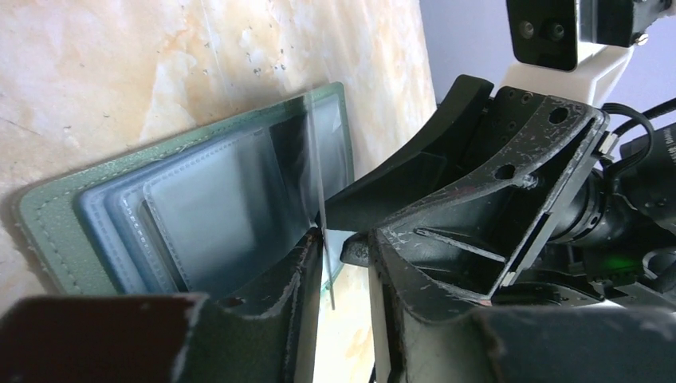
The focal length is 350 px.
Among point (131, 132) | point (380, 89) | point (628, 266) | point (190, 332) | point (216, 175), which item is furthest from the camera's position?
point (380, 89)

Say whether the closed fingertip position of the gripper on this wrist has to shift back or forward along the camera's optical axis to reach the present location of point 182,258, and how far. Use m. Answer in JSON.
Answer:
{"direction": "back", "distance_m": 0.042}

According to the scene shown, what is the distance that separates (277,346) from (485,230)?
141mm

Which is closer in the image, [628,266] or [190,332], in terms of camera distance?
[190,332]

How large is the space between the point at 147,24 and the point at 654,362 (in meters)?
0.131

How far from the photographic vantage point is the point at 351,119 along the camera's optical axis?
0.766ft

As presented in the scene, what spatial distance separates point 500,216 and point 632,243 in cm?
13.3

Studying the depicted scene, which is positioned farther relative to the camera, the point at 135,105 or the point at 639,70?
the point at 639,70

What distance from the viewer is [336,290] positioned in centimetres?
20.9

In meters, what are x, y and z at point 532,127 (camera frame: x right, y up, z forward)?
(0.086, 0.029, 0.156)

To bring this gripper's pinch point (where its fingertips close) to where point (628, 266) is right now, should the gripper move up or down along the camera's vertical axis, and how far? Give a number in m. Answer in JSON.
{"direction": "down", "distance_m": 0.031}

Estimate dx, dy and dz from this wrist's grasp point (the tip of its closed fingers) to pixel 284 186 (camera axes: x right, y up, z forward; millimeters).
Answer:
(-27, 22, 7)

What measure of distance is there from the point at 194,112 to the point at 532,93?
0.160 m

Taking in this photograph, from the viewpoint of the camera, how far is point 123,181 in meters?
0.090

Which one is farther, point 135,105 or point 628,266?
point 628,266

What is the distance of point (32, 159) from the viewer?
0.077 metres

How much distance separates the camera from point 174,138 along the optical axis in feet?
0.351

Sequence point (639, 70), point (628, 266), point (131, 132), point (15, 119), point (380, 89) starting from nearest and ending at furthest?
point (15, 119) → point (131, 132) → point (628, 266) → point (380, 89) → point (639, 70)

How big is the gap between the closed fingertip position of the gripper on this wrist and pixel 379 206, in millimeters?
47

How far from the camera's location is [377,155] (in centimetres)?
27.9

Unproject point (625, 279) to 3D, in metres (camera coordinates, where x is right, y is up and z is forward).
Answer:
(0.188, -0.059, 0.227)

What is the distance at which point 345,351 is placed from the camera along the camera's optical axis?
0.710 ft

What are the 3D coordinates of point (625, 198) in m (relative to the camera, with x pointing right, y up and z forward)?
(0.169, -0.004, 0.204)

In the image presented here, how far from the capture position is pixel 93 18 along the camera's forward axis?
3.52 inches

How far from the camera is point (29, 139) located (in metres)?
0.077

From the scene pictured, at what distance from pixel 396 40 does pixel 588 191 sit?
0.224 meters

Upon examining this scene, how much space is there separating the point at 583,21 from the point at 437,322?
177 millimetres
